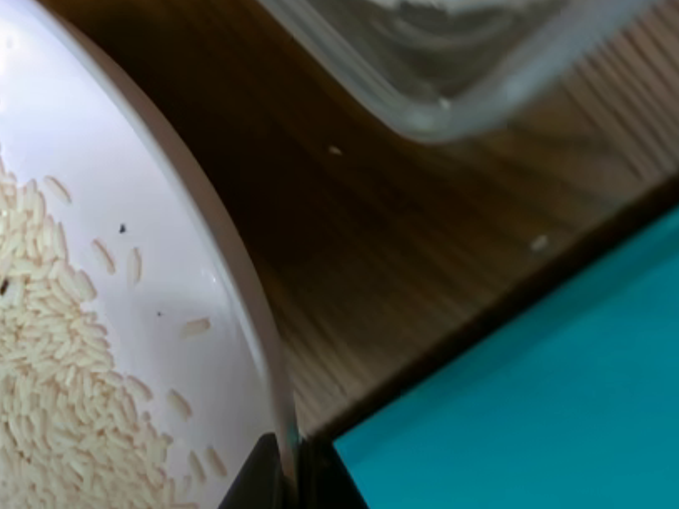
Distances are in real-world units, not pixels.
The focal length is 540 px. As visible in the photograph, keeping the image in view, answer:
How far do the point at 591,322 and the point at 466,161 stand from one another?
7.4cm

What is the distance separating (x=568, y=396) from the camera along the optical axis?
209 millimetres

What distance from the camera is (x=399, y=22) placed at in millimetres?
185

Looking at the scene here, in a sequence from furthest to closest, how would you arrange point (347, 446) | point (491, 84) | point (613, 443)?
1. point (347, 446)
2. point (613, 443)
3. point (491, 84)

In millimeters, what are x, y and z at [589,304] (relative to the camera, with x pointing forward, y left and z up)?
(200, -89, -18)

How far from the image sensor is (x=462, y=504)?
226 millimetres

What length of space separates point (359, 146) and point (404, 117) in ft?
0.064

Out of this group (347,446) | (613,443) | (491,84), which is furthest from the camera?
(347,446)

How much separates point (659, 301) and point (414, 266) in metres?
0.085

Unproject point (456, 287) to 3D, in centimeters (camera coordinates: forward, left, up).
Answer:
(21.1, -4.4, -1.3)

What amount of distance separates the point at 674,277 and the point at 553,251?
4.0cm

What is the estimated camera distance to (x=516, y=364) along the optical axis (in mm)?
210

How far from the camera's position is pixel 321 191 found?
21.5cm

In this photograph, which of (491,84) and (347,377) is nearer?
(491,84)

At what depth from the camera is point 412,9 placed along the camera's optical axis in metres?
0.181

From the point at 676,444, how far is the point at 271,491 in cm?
19.1

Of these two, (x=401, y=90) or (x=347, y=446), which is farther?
(x=347, y=446)

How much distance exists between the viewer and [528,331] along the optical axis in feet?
0.676

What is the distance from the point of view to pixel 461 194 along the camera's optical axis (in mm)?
204

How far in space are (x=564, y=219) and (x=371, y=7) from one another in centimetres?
9.9

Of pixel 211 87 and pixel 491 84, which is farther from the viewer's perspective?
pixel 211 87

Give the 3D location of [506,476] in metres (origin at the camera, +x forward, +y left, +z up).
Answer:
(0.220, -0.066, -0.089)

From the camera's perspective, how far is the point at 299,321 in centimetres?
22.8
